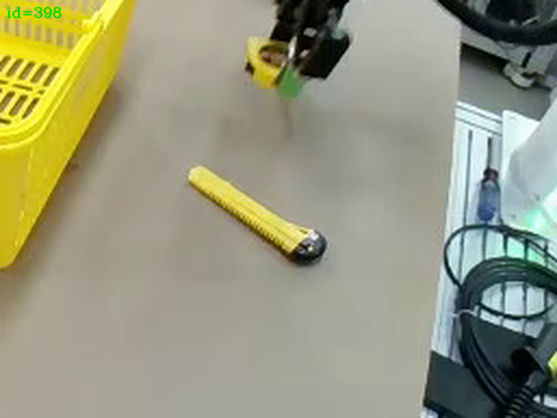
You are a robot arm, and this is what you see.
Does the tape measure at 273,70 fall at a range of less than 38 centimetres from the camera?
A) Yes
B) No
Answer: B)
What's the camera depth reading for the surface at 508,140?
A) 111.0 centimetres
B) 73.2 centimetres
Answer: A)
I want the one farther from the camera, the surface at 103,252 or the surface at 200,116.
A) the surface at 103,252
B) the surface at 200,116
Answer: B)
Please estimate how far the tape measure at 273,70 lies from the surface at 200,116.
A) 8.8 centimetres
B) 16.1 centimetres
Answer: A)
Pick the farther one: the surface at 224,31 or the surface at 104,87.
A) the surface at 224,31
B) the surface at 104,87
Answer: A)
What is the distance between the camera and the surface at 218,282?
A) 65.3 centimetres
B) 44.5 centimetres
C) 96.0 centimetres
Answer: A)
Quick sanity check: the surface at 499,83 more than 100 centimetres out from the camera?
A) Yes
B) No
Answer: A)
